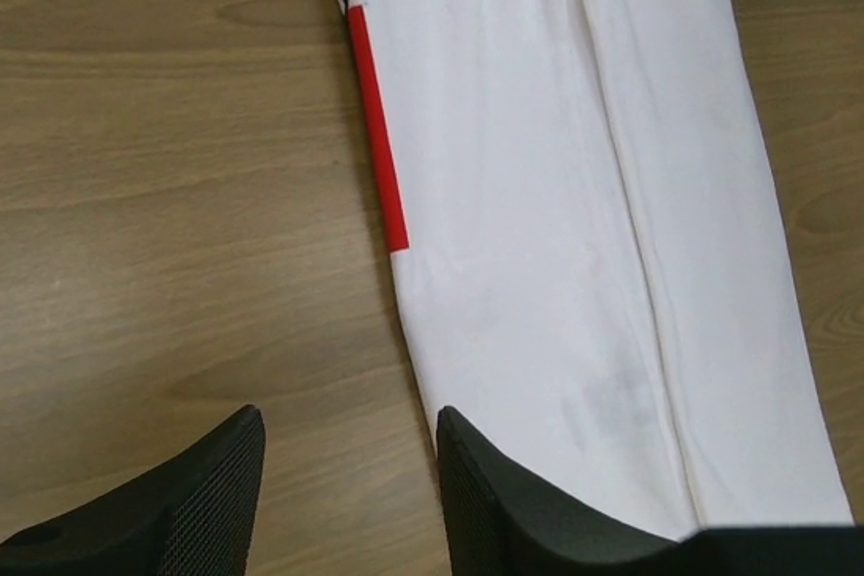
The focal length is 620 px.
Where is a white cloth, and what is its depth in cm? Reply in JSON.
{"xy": [594, 271], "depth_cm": 30.3}
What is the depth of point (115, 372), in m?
0.24
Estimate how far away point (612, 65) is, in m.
0.31
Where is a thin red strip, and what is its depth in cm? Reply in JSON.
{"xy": [394, 221], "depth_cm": 26.8}
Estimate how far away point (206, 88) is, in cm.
25.1
